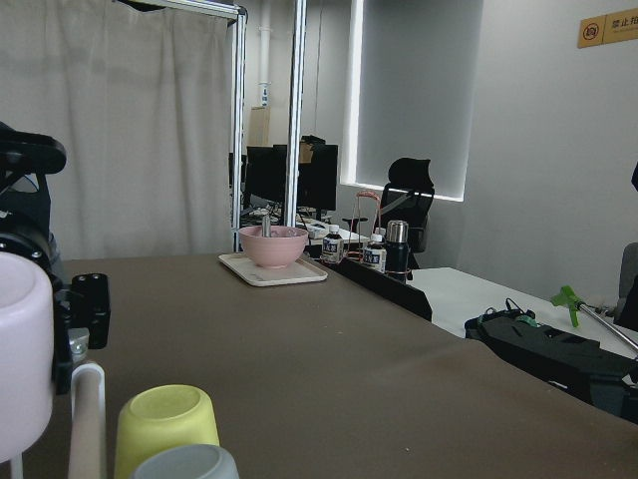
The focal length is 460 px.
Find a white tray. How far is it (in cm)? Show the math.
Location: (302, 271)
Edge pixels: (229, 268), (326, 276)
Size in the image = √((326 - 229)² + (276 - 268)²) = 97 px
Real size ≈ 25.6 cm
Depth = focal length · real size / size in the image = 460 · 25.6 / 97 = 121.4 cm
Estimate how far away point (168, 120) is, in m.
1.86
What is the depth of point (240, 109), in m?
2.00
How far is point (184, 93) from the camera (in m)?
1.86
